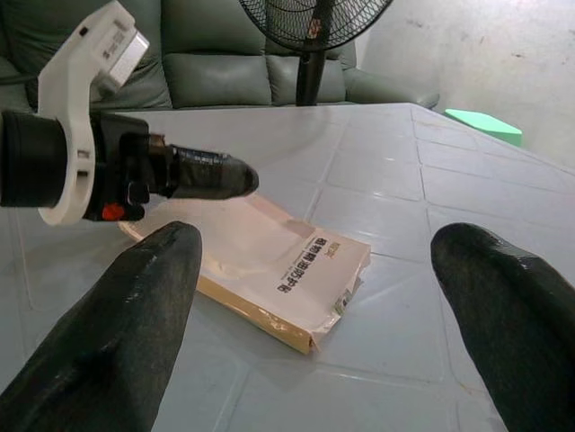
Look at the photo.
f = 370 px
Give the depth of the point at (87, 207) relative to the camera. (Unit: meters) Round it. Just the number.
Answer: 0.19
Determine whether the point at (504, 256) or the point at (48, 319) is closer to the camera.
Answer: point at (504, 256)
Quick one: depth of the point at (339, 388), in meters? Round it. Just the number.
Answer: 0.19
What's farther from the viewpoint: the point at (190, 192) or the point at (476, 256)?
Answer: point at (190, 192)
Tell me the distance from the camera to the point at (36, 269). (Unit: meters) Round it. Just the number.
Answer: 0.22
